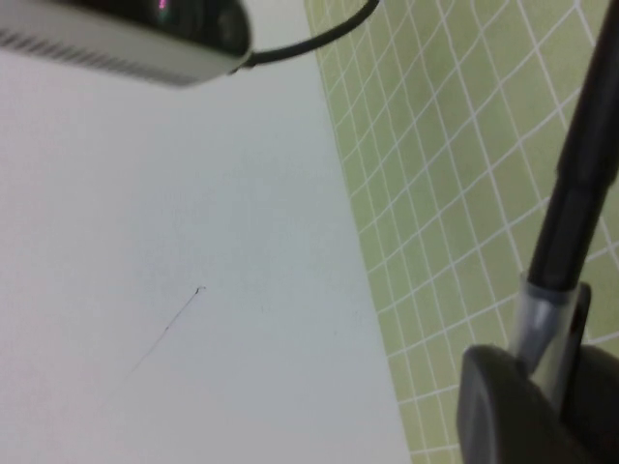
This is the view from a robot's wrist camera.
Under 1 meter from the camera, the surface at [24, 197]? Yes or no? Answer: yes
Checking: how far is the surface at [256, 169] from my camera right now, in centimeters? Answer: 68.7 centimeters
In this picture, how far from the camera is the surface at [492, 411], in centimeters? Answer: 8.6 centimeters
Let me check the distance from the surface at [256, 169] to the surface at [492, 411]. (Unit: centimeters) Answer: 61.7 centimeters
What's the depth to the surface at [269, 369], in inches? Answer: 23.5 inches
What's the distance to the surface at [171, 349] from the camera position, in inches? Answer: 22.5 inches
